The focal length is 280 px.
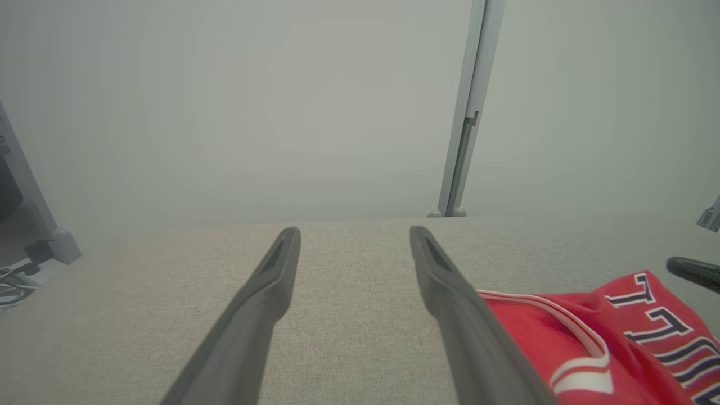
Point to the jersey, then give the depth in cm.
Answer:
[596,343], 18.9 cm

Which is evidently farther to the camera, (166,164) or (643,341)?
(166,164)

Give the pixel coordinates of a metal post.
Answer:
(464, 113)

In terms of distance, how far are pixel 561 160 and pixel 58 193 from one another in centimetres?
116.4

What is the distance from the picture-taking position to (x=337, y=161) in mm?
635

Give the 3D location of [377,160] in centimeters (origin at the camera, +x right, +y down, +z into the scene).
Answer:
(4.6, -8.3, 64.8)

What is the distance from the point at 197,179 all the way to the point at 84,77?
25.7cm

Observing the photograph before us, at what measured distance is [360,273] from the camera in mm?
310

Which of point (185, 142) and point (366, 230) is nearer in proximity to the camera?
point (366, 230)

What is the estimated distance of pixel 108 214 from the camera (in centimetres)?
59.1

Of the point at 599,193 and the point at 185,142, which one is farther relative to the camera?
the point at 599,193

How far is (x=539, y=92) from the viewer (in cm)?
63.4

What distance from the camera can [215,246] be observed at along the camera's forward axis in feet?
1.213

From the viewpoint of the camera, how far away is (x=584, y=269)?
1.035ft

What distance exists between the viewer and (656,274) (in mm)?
310

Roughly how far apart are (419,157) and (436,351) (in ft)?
1.637

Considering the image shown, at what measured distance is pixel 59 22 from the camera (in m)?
0.418

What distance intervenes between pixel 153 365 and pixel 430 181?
24.20 inches

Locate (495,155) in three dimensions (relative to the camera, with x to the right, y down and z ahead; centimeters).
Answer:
(35.0, -10.3, 69.6)
